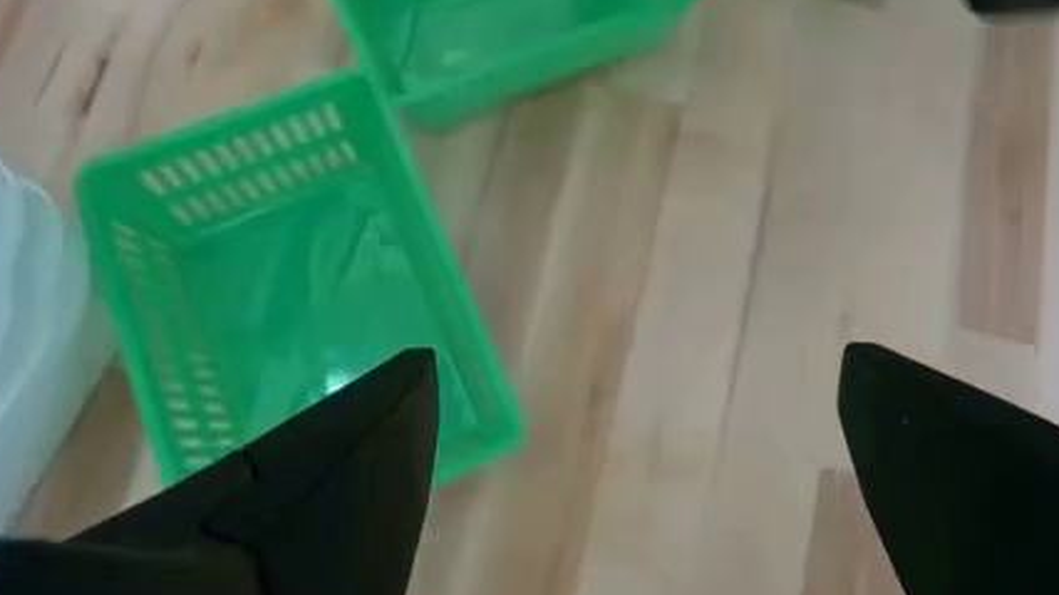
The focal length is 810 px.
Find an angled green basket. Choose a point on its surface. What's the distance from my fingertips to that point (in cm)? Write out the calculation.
Where the fingertips would meet: at (639, 384), depth ≈ 11.0 cm
Angled green basket: at (269, 246), depth ≈ 34.3 cm
Forward = object depth - fingertip depth = 34.3 - 11.0 = 23.3 cm
Right of the fingertips ≈ -13.7 cm
Down from the fingertips ≈ -1.8 cm
Total distance = √(forward² + right² + down²) = √(23.3² + (-13.7)² + (-1.8)²) = 27.1 cm
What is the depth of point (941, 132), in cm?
39.3
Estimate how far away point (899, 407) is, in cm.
9.1
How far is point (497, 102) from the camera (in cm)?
36.8
